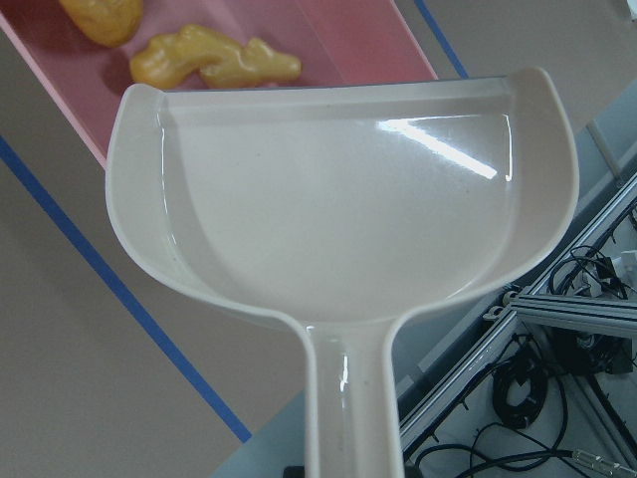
1. From where the camera stands, is the surface at (246, 345) or the surface at (251, 174) closer?
A: the surface at (246, 345)
B: the surface at (251, 174)
B
2. Can you estimate how far the surface at (394, 110) is from the surface at (185, 404)?
A: 286 mm
B: 530 mm
A
3. Range to the surface at (373, 347)?
A: 89 mm
B: 142 mm
C: 228 mm
D: 366 mm
B
4. Guess how far the surface at (584, 69) is from the lens.
A: 398 mm
B: 562 mm
C: 282 mm
B
5. Give me the depth of the surface at (57, 442).
A: 347 mm
B: 542 mm
A
6. How far from the camera would you say the surface at (394, 110) is?
A: 253 mm
B: 140 mm
C: 77 mm
A
7. Taking depth into account, what's the distance between the surface at (251, 174) and the surface at (57, 442)?
A: 168 mm
B: 266 mm
B
8. I want to know how far the surface at (185, 404) is from the camera.
A: 254 mm
B: 381 mm
C: 858 mm
D: 572 mm
B
